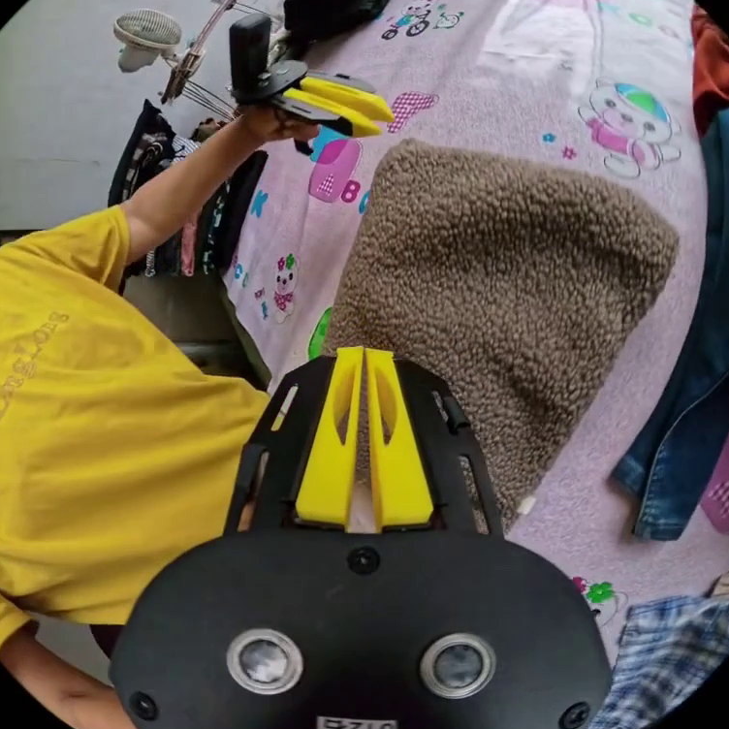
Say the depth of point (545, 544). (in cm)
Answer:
22.7 cm.
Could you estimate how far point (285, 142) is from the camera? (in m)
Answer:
0.571 m.
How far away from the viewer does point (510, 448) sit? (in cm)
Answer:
21.0 cm.
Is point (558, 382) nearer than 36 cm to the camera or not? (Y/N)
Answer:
Y.
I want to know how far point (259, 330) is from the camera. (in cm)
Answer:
64.1 cm.
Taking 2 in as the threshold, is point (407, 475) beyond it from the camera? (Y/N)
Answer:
Y.
